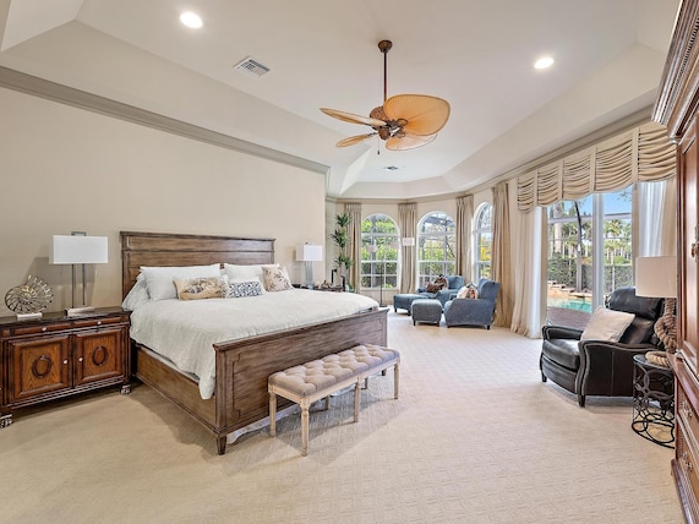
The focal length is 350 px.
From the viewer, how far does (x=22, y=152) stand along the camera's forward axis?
333 centimetres

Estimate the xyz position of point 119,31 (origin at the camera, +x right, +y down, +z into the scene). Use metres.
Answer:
(-2.06, -2.07, 3.13)

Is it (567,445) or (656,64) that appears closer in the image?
(567,445)

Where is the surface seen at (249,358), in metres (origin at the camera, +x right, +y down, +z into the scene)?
(-0.73, 0.70, 2.54)

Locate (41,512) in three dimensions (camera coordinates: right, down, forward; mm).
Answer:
(-1639, 1329, 1849)

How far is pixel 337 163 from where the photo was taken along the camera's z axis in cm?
638

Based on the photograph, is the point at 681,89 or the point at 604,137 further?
the point at 604,137

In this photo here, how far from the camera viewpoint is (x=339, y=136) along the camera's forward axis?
557 cm

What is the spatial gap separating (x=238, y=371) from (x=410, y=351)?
10.0ft

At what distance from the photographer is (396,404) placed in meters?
3.21

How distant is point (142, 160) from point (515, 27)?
411 cm

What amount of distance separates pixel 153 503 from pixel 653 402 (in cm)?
411

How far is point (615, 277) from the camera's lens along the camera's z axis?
15.4ft

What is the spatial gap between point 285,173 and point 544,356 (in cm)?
455

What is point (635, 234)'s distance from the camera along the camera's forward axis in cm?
414

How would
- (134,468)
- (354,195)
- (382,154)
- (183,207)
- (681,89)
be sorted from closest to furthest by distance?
1. (681,89)
2. (134,468)
3. (183,207)
4. (382,154)
5. (354,195)

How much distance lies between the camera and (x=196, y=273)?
13.6 ft

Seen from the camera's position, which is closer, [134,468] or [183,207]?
[134,468]

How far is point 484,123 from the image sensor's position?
4.96 meters

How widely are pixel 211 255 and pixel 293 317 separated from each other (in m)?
2.35

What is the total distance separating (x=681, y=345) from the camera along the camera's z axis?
1953mm

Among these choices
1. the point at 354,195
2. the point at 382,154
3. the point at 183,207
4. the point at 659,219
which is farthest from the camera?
the point at 354,195

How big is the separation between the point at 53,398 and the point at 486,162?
22.0 feet
